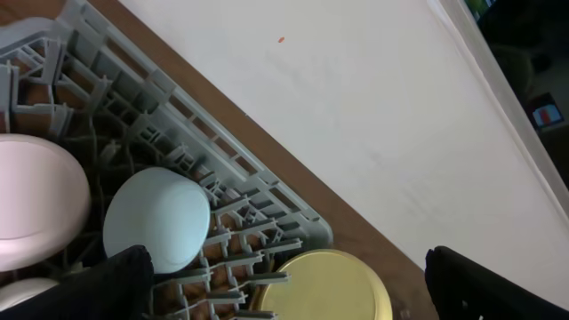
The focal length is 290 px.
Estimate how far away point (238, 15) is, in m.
0.432
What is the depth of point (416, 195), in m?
0.620
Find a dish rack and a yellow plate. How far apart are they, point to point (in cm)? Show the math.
Dish rack: pixel (90, 97), depth: about 35.5 cm
Yellow plate: pixel (334, 290), depth: about 38.1 cm
Offset across the image: about 39.6 cm
Depth offset = 38.1 - 35.5 = 2.6 cm
Straight-line distance = sqrt(offset across the image^2 + depth offset^2) = sqrt(39.6^2 + 2.6^2) = 39.7 cm
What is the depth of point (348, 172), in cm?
62.3
